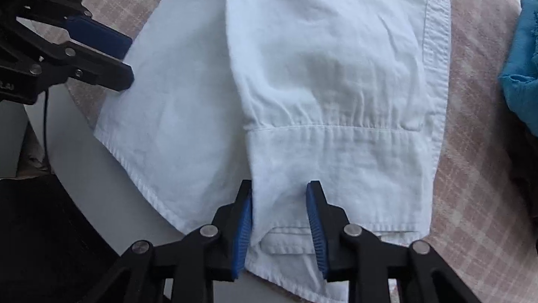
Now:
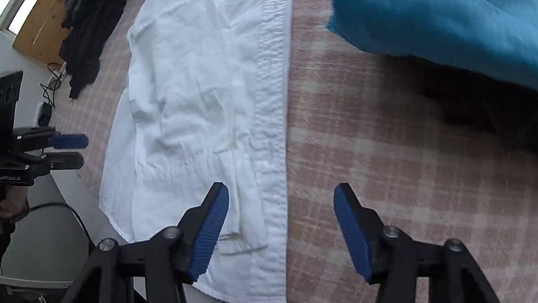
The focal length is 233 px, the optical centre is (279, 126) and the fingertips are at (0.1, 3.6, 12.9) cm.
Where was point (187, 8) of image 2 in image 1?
out of view
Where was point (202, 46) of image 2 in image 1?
out of view
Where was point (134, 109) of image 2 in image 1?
out of view
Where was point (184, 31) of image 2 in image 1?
out of view
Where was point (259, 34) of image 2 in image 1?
[425, 16]
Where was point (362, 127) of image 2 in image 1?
[477, 159]
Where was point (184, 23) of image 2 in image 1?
out of view
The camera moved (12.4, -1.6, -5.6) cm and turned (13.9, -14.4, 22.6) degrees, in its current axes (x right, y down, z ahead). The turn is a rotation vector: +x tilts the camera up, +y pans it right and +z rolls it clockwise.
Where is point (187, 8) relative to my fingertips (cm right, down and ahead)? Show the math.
Match in image 1: out of view, so can't triangulate
Depth by eye ~ 22.0 cm
Right of the camera ~ -10.3 cm
Down from the camera ~ -13.2 cm
Offset = (right, down, depth) - fingertips = (-10.3, -13.2, 22.0) - (0.1, 3.6, 12.9) = (-10.4, -16.8, 9.1) cm
If I closed now, would that point be between the fingertips? no
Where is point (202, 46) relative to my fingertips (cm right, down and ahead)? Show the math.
Match in image 1: out of view, so can't triangulate
Depth by eye ~ 19.6 cm
Right of the camera ~ -7.0 cm
Down from the camera ~ -7.3 cm
Offset = (right, down, depth) - fingertips = (-7.0, -7.3, 19.6) - (0.1, 3.6, 12.9) = (-7.1, -10.9, 6.7) cm
If I closed now, would that point be between the fingertips? no
